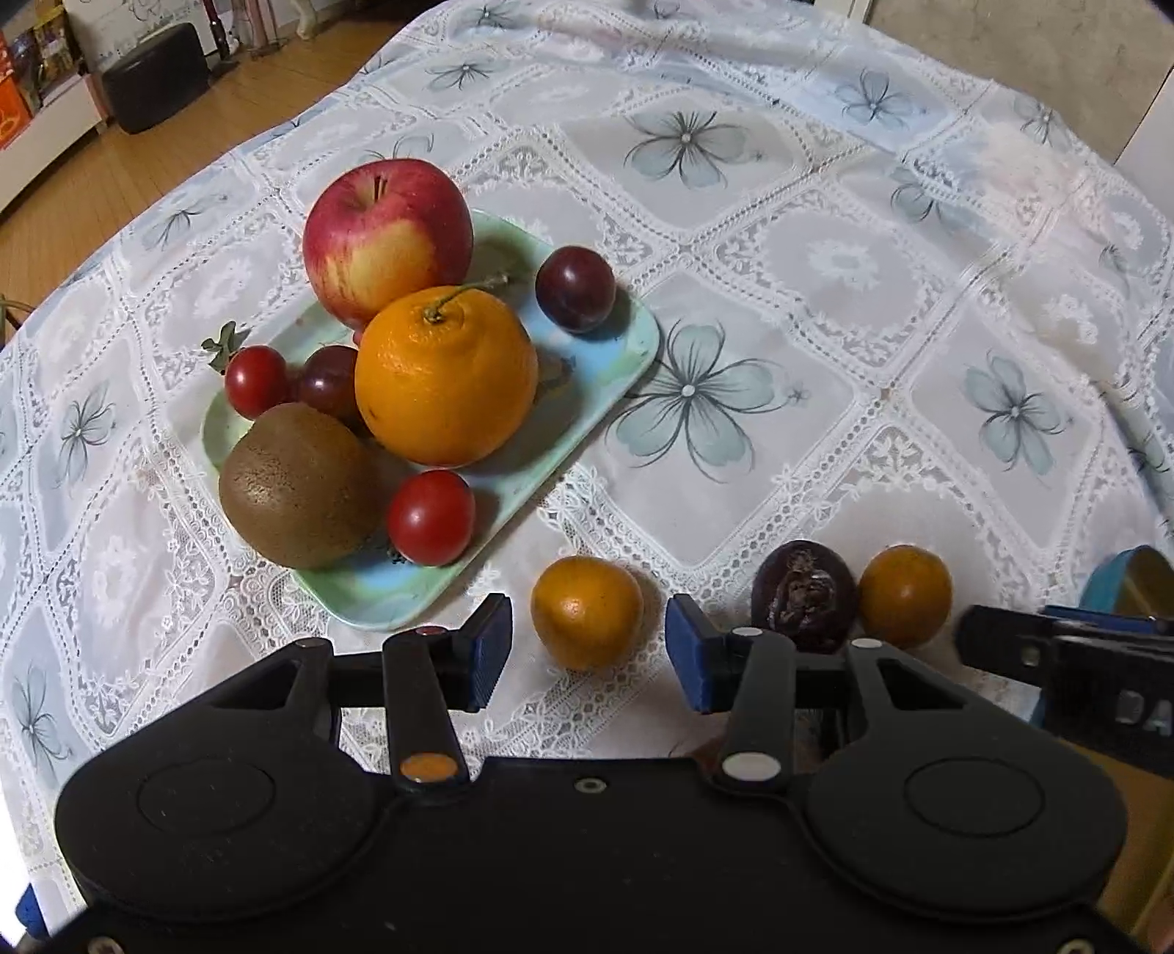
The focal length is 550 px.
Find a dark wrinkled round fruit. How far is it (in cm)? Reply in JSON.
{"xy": [803, 605], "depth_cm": 17.2}
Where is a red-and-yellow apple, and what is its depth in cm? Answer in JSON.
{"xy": [388, 235], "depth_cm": 17.8}
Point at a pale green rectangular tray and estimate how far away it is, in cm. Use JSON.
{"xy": [624, 344], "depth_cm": 24.0}
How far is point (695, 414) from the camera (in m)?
0.223
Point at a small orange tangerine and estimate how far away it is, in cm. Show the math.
Pixel: (587, 610)
Endpoints: (587, 556), (587, 672)
Apparent size = 672 - 556 = 116 px
Physical size ≈ 3.8 cm
Distance from the camera = focal length × physical size / apparent size = 550 × 3.8 / 116 = 18.0 cm
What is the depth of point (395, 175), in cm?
18.7
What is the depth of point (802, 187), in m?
0.288
